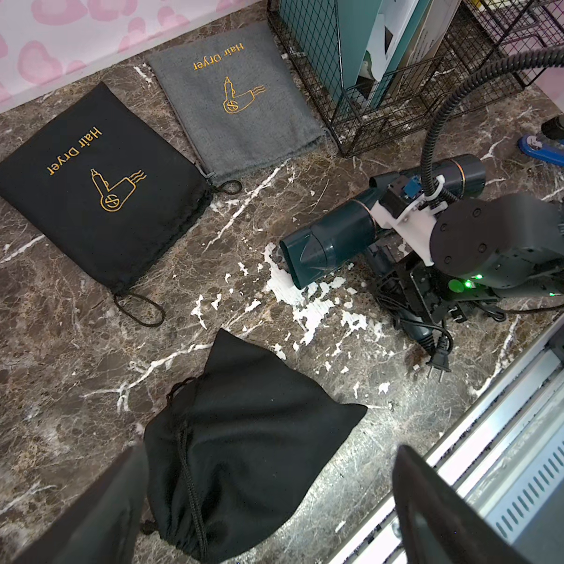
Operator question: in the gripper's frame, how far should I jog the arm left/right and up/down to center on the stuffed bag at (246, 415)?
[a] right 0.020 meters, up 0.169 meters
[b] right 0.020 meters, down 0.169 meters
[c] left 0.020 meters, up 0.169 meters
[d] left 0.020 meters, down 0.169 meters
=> [d]
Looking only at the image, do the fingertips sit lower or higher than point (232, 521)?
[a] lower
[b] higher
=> [b]
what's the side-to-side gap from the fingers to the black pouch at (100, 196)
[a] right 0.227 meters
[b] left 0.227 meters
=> [b]
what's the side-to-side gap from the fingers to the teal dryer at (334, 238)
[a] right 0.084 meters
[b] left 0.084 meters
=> [a]
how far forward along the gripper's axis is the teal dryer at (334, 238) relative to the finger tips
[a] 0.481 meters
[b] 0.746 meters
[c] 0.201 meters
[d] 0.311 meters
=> [d]
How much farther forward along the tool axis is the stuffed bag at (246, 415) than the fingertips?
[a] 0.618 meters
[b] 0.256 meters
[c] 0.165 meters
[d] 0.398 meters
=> [c]
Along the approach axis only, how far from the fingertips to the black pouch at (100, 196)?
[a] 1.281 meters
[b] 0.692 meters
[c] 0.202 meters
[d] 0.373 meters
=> [d]
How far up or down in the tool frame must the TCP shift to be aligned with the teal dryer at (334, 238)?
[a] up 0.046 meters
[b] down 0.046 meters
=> [b]
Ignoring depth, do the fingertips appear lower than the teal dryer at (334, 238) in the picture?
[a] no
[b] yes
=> [b]
